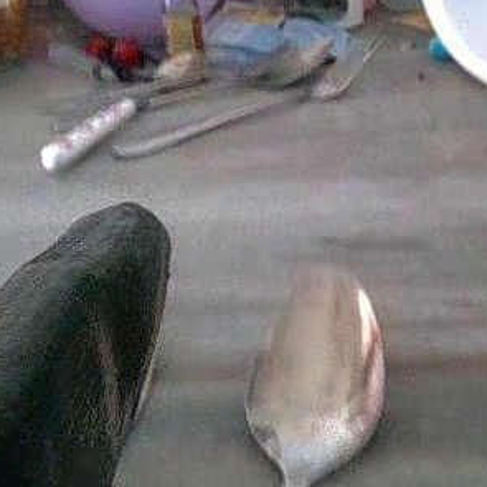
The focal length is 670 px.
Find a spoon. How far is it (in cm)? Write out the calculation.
Pixel: (316, 387)
Edges: (246, 411), (346, 461)
Size in the image = √((346 - 246)² + (461 - 411)²) = 112 px
True size ≈ 3.2 cm
Depth = focal length · true size / size in the image = 670 · 3.2 / 112 = 19.1 cm
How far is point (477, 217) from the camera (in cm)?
28.8
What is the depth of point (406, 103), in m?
0.406
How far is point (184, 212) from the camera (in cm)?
29.6
